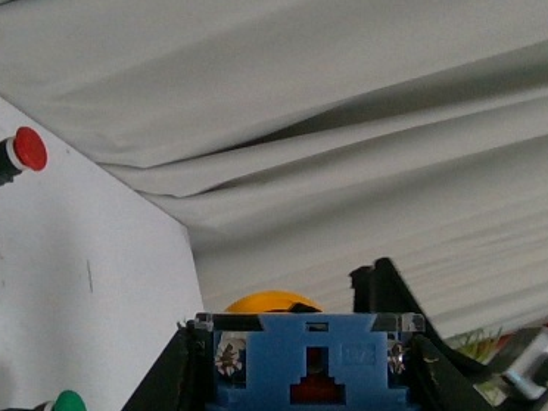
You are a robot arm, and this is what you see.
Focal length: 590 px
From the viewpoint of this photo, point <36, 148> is 19 in away.
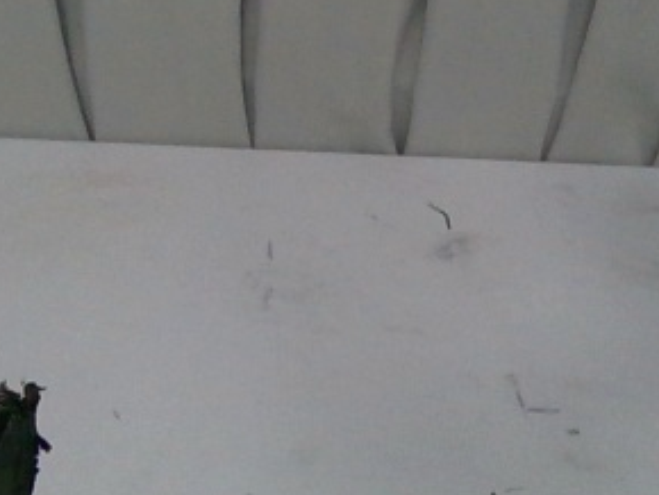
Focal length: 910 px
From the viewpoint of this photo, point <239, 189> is 26 in away.
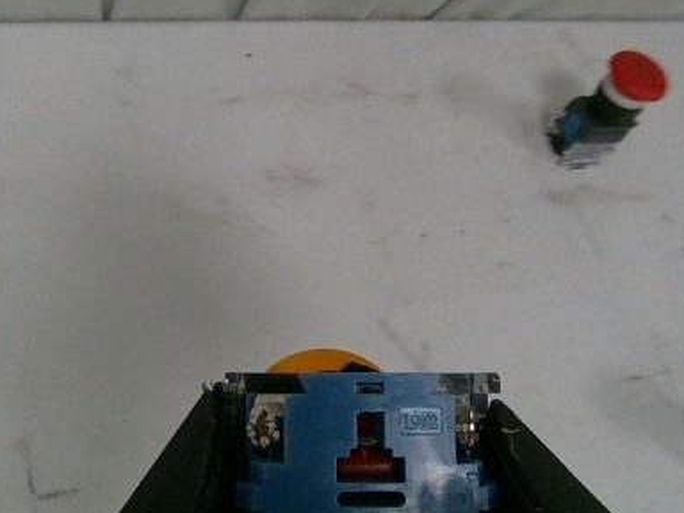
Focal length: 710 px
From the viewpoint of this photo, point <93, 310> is 14 in away.
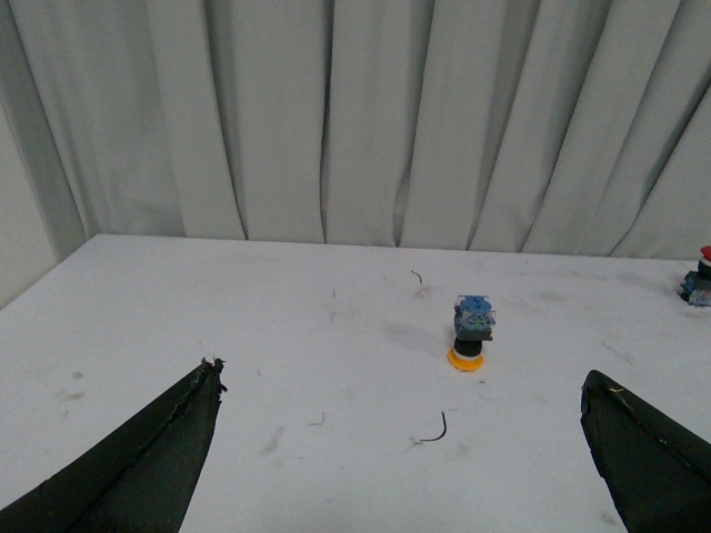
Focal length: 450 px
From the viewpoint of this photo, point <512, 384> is 18 in away.
